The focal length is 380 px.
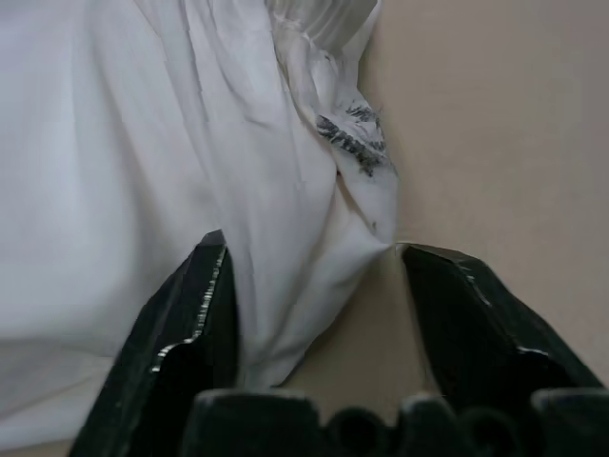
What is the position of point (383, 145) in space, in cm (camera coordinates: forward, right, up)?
(9.5, 2.1, 2.1)

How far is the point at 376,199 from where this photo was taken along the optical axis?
0.09m

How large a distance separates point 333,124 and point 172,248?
47 mm

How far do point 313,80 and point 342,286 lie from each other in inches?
1.99

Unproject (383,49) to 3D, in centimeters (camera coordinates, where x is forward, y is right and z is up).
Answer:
(14.2, 3.2, 6.8)

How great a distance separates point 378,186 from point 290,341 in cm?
4.1

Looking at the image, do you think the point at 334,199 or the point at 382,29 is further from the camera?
the point at 382,29

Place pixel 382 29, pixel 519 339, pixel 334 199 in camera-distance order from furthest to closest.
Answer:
pixel 382 29 > pixel 334 199 > pixel 519 339

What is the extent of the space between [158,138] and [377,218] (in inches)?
2.27

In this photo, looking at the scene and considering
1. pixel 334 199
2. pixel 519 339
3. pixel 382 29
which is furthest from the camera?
pixel 382 29

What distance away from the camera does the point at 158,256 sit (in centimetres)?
8.5

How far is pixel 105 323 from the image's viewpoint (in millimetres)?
77

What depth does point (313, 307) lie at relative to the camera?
8.1cm

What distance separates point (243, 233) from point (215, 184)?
1.3cm

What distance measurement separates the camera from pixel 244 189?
0.08 metres

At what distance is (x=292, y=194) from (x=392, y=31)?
0.10 meters

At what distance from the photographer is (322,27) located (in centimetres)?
9.6

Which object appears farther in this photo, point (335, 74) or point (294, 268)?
point (335, 74)

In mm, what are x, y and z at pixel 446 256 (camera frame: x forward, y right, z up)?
(80, 31, -6)

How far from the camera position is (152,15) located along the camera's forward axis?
0.329ft

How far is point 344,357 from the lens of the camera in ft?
0.30

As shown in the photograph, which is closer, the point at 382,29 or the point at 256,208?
the point at 256,208

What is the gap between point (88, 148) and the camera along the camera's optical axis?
0.09 m
